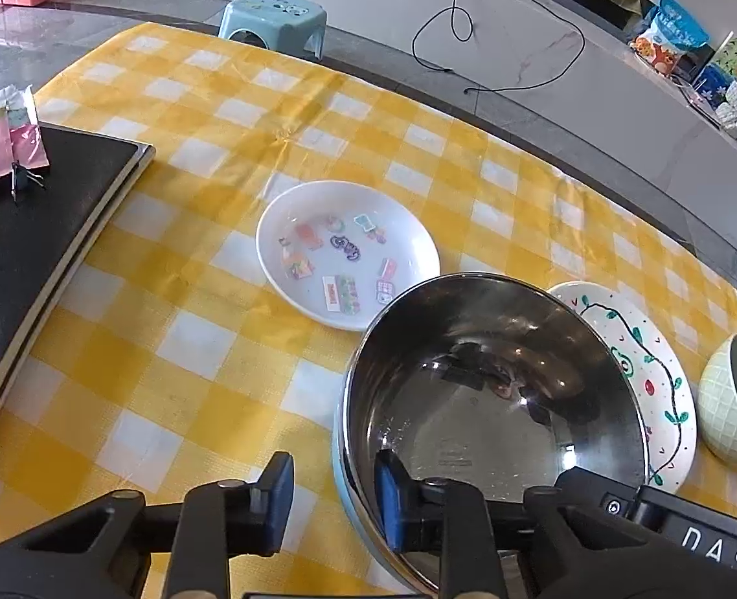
**For this image, determine the depth of the spot at x=650, y=118.
[A] 196cm [B] 119cm**
[B]

**For this image, determine the depth of the steel bowl located at x=490, y=408.
[A] 19cm [B] 10cm**
[A]

**For this image, determine the depth of the yellow checked tablecloth located at x=179, y=369.
[A] 5cm [B] 10cm [C] 40cm [D] 20cm**
[D]

**For this image, determine the depth of the spot at x=282, y=107.
[A] 32cm [B] 67cm**
[A]

**For this image, determine the depth of the spot at x=585, y=63.
[A] 27cm [B] 55cm [C] 13cm [D] 115cm**
[D]

